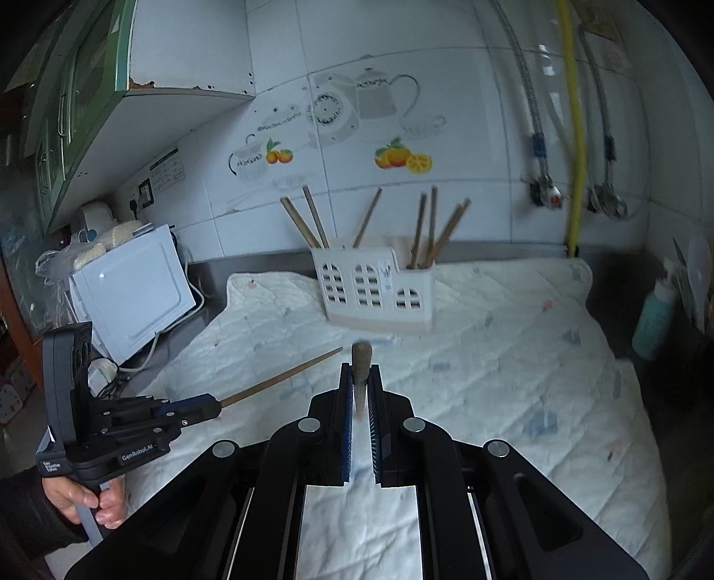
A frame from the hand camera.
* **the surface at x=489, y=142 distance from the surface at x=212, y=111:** 550 millimetres
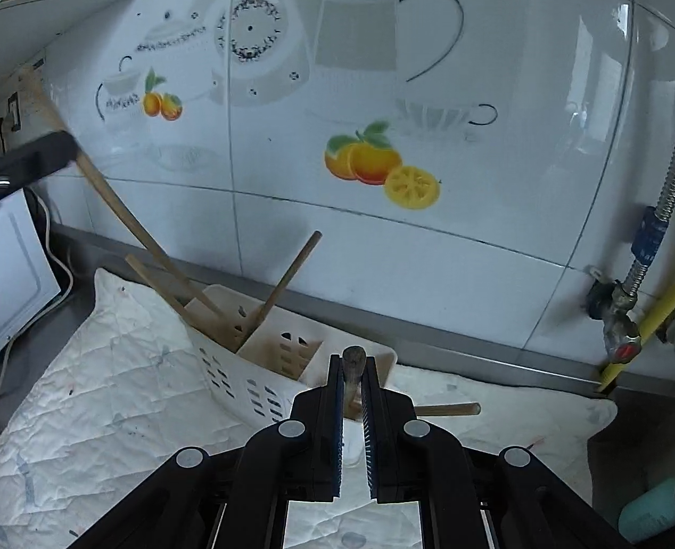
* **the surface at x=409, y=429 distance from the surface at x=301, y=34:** 274 millimetres
